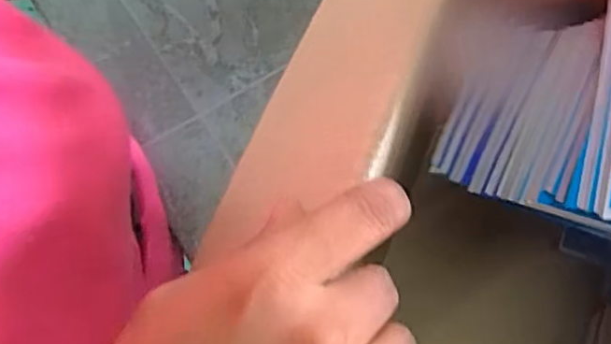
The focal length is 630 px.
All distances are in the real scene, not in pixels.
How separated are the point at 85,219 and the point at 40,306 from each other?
3.2 cm

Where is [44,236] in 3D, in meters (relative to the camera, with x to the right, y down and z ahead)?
(-0.085, 0.021, 0.228)

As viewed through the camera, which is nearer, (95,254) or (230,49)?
(95,254)

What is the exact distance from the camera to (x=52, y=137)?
0.745 feet

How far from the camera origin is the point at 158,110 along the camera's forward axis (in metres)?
0.547

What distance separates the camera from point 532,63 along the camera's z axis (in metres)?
0.268

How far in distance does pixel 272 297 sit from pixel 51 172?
4.24 inches

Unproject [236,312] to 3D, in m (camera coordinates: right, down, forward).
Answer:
(-0.015, 0.033, 0.156)

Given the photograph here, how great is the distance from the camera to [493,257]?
18.16 inches

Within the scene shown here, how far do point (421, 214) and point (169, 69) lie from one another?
0.831 feet

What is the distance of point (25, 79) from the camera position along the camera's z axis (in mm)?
219

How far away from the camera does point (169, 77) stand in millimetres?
564

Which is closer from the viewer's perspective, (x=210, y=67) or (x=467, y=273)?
(x=467, y=273)

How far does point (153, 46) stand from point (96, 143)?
1.142 ft

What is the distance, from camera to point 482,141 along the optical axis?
0.285m

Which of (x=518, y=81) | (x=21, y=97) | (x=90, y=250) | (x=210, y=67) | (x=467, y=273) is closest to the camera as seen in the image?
(x=21, y=97)

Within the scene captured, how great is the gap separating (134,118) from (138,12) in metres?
0.109

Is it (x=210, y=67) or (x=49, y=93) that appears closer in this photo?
(x=49, y=93)

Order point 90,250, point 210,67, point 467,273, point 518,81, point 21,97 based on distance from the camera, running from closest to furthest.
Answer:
point 21,97
point 90,250
point 518,81
point 467,273
point 210,67

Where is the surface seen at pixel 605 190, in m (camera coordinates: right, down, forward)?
(0.112, 0.007, 0.222)

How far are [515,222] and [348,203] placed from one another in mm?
325

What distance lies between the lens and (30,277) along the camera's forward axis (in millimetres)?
224

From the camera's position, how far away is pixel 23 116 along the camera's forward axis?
0.216 meters
